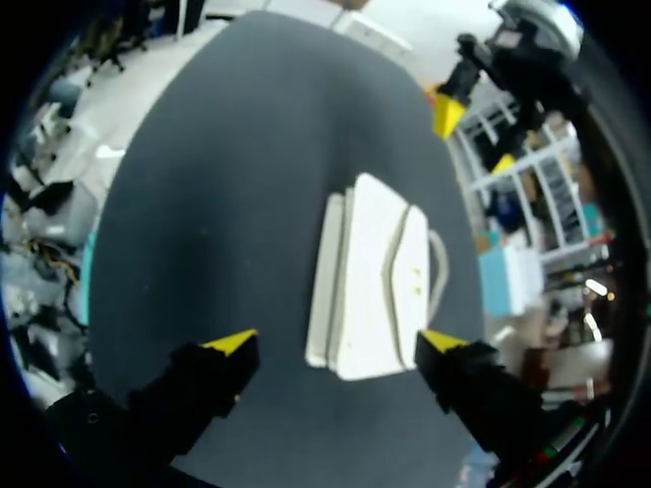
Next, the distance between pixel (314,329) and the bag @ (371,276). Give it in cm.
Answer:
approx. 7.8 centimeters
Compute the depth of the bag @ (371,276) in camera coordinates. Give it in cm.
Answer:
approx. 19.8 centimeters
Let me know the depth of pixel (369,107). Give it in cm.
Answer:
approx. 37.8 centimeters
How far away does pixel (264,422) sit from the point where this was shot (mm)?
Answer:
approx. 163 millimeters
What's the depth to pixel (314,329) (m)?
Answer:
approx. 0.207 meters
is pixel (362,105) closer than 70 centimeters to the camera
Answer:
yes
